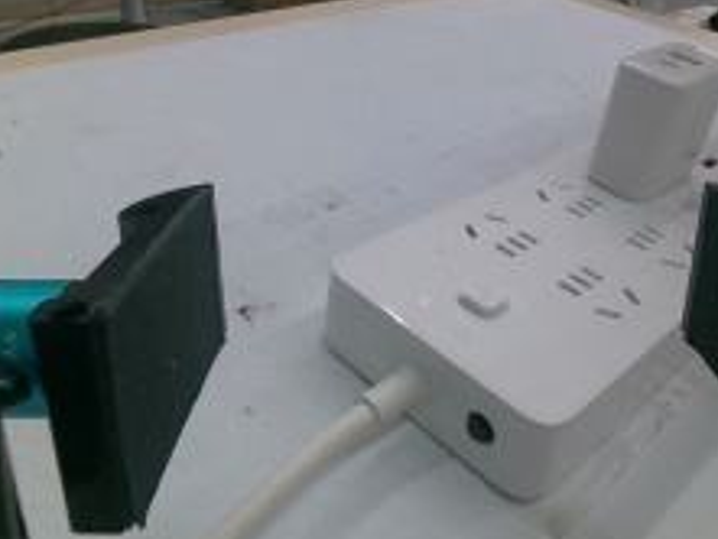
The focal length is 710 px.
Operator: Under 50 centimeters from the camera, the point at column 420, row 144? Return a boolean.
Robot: true
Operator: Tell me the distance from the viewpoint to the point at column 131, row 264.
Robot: 7.9 centimeters
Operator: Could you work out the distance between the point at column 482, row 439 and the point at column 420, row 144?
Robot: 20.1 centimeters
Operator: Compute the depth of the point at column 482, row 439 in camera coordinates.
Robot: 18.6 centimeters
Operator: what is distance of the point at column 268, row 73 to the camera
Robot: 41.9 centimeters
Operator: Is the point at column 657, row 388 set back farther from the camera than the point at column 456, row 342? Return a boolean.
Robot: true
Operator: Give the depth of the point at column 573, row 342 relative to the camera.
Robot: 19.6 centimeters
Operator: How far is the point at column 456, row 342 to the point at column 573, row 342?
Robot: 3.4 centimeters
